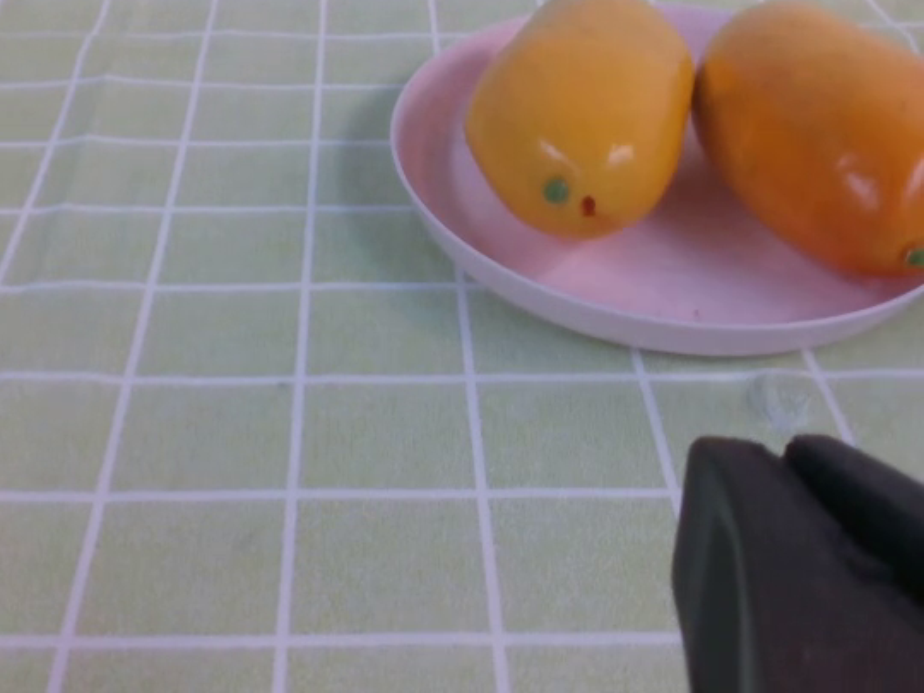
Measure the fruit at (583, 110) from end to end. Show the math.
Physical size: about 6.6 cm
Opposite edges: (508, 45), (668, 183)
Apparent size = sqrt((668 - 508)^2 + (183 - 45)^2) = 211 px
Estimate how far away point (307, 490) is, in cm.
26.6
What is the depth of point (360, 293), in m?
0.321
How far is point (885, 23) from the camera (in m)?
0.445
